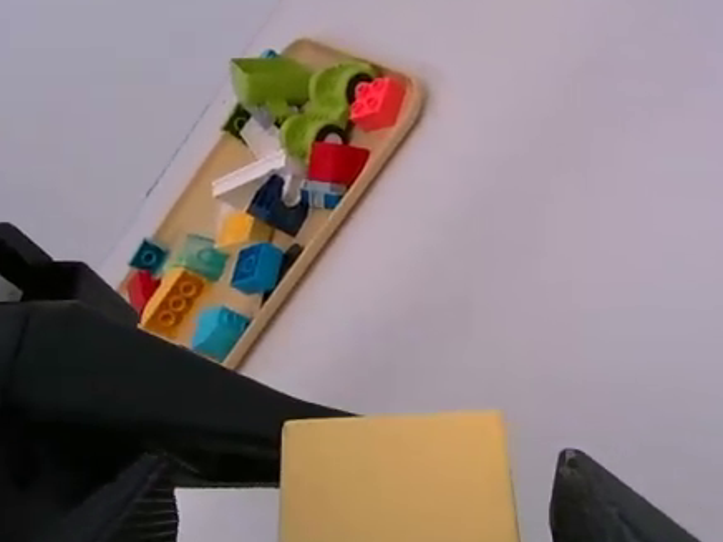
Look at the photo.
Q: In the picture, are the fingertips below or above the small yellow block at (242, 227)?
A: below
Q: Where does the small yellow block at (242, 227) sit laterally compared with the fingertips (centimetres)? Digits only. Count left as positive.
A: 9.5
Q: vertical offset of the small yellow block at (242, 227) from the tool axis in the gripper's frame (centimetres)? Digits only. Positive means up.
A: -14.1
